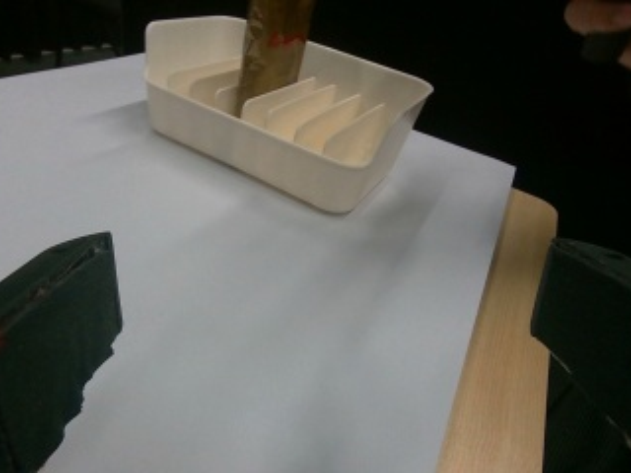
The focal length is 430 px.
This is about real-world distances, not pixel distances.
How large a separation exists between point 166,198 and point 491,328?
25.9 centimetres

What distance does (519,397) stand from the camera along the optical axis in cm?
27.3

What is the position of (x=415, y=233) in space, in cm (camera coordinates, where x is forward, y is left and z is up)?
(36.0, -8.2, 0.3)

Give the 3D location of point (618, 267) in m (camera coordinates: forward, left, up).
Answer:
(0.070, -0.048, -0.005)

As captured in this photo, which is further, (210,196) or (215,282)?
(210,196)

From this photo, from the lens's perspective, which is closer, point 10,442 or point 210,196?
point 10,442

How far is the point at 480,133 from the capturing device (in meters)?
0.706

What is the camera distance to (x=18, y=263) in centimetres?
23.6

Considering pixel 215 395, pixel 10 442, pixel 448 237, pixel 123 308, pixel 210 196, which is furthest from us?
pixel 448 237

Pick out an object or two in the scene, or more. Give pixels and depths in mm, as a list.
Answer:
- packet (273,50): 342 mm
- rack (292,148): 325 mm

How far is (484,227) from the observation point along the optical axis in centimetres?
39.5

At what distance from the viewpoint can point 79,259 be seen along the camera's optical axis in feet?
0.245

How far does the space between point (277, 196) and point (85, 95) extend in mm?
248

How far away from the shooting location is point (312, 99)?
0.387 meters

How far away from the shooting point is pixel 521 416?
0.261 metres

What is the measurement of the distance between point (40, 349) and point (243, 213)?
26.5cm

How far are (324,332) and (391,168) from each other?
0.246m

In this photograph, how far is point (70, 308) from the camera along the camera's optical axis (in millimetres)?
71
